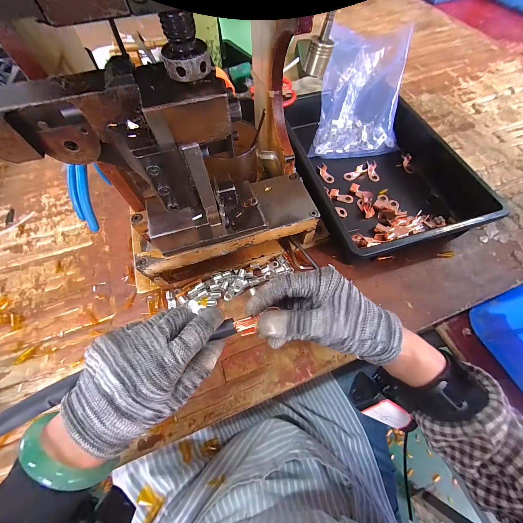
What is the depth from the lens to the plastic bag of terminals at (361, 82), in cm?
42.4
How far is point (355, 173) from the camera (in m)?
0.440
